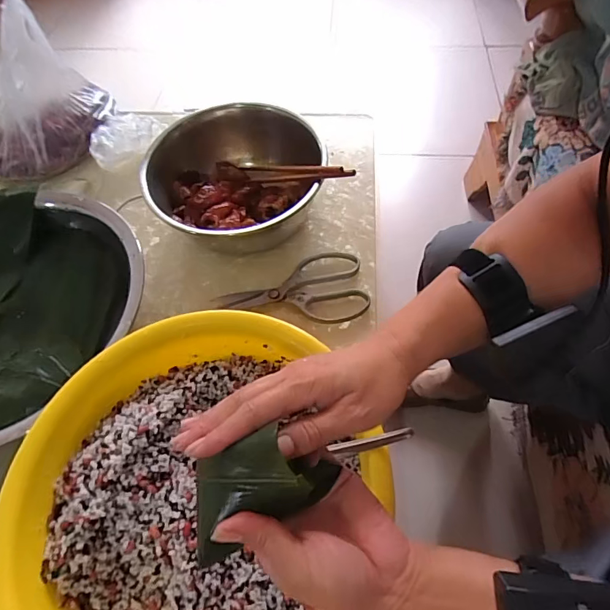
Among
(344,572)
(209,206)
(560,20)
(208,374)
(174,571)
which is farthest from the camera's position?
(560,20)

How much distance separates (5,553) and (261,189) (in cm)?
49.6

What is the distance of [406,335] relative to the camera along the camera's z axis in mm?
305

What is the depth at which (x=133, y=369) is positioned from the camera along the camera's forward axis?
441 mm

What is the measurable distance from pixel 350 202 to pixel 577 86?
47.1cm

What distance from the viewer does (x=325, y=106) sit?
258.2cm

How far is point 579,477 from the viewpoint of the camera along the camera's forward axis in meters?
0.621

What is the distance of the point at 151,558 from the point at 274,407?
0.202 m

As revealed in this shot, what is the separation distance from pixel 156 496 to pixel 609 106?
87.9cm

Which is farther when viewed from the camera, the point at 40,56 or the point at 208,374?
the point at 40,56

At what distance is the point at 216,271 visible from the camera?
1.996 ft

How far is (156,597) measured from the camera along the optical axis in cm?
36.3

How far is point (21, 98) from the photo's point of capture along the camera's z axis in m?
0.668

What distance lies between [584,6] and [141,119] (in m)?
0.761

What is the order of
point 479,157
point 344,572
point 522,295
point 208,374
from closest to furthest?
point 344,572 → point 522,295 → point 208,374 → point 479,157

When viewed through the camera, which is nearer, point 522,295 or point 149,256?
point 522,295

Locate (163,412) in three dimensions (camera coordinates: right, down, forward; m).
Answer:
(-0.129, 0.097, 0.403)

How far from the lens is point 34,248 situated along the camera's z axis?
58.4 centimetres

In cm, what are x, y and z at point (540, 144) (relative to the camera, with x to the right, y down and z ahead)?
(43.3, -29.5, 74.3)

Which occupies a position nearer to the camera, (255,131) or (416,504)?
(255,131)

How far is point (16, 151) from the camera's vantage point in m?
0.680

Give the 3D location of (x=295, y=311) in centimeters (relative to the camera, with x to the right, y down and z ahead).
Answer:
(-1.1, 0.7, 56.1)

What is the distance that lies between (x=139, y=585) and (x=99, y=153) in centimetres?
60.3
